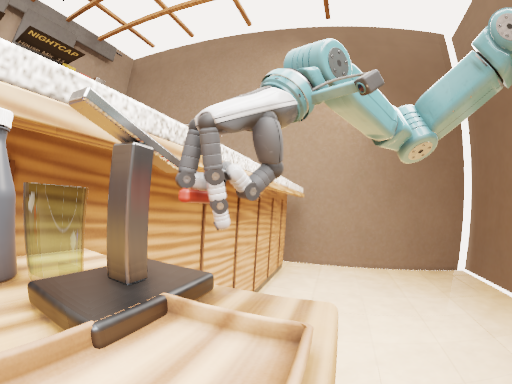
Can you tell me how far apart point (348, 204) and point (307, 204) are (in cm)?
62.2

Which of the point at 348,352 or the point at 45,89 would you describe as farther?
the point at 348,352

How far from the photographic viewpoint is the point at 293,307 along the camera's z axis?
22.9 cm

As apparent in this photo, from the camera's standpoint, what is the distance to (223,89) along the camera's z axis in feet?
14.480

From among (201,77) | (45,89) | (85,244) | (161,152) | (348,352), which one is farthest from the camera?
(201,77)

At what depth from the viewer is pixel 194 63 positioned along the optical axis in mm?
4660

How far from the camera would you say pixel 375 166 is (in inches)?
140.79

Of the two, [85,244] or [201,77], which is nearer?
[85,244]

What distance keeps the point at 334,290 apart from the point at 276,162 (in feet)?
8.772

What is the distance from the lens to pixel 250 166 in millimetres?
1409

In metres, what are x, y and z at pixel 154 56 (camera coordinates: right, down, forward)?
(-2.309, -3.083, 5.031)

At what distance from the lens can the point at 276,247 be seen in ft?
10.071

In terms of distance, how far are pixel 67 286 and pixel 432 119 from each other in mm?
557

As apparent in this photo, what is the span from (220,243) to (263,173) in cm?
138.1

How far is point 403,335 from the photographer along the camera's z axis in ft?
4.736

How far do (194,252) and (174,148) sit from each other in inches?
27.76

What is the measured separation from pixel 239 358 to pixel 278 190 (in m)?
1.973

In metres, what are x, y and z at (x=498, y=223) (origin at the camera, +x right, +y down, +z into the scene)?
(3.148, 0.409, 2.300)

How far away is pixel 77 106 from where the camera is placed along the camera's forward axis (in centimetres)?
14.6

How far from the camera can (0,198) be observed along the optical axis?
15.6cm

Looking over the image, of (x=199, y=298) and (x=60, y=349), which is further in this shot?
(x=199, y=298)

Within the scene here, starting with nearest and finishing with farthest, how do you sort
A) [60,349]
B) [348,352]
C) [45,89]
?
[60,349]
[45,89]
[348,352]

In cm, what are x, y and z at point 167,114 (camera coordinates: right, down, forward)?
(-174.9, -153.2, 476.3)
